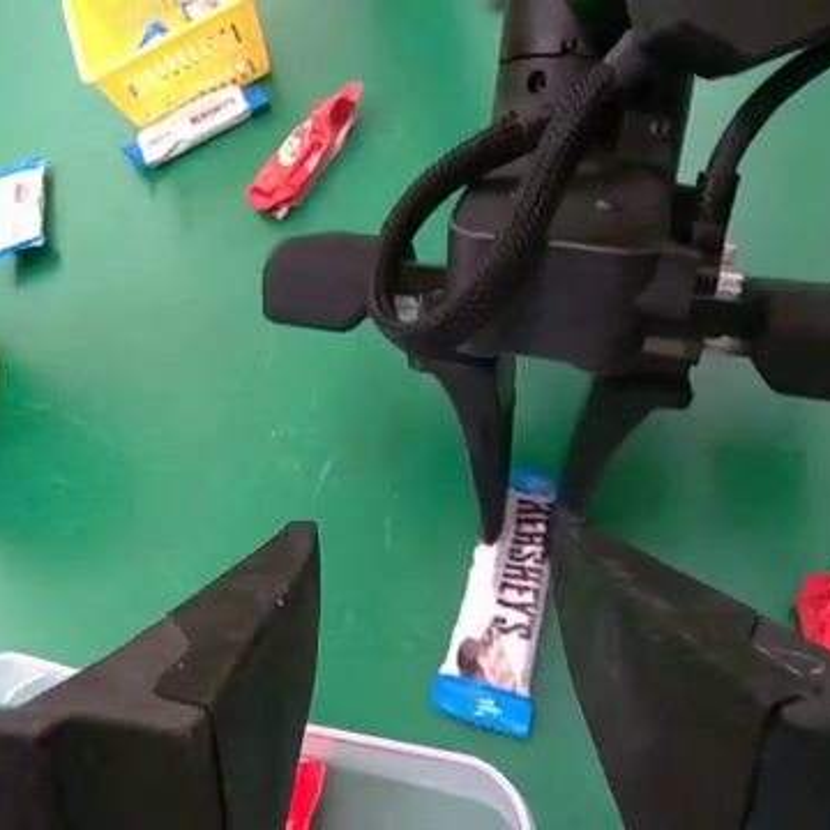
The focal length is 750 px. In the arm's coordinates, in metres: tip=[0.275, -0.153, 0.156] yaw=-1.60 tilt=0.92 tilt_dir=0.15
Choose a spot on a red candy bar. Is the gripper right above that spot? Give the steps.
Red candy bar: at (310, 148)
Spot straight below the gripper: (520, 733)
Error right in the picture ≈ -0.080 m
Error up in the picture ≈ 0.299 m
Picture right, in the arm's axes = (cos(yaw), sin(yaw)) = (cos(-1.60), sin(-1.60)) = (-0.029, -1.000)
Picture up, in the arm's axes = (-sin(yaw), cos(yaw)) = (1.000, -0.029)
Move = error right × picture right + error up × picture up = -0.080 × (-0.029, -1.000) + 0.299 × (1.000, -0.029) = (0.301, 0.071) m
New position = tip + move = (0.275, -0.153) + (0.301, 0.071) = (0.576, -0.082) m
Distance to move = √(0.301² + 0.071²) = 0.309 m
Lined up (within 0.02 m)? 0.309 ≥ 0.02, so no
